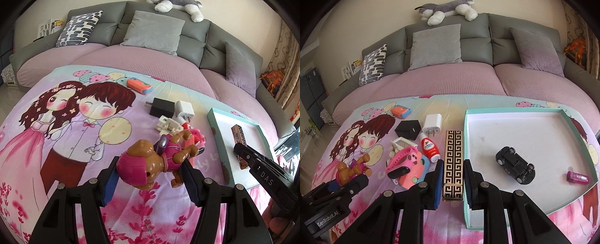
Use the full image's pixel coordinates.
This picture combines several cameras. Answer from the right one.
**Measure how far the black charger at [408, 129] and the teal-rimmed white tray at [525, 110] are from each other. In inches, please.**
11.0 in

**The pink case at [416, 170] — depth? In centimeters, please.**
17.9 cm

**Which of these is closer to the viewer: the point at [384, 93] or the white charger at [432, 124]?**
the white charger at [432, 124]

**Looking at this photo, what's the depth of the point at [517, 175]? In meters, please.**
0.143 m

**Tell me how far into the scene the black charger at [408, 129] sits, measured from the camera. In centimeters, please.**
24.3 cm

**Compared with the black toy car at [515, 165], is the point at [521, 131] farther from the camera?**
yes

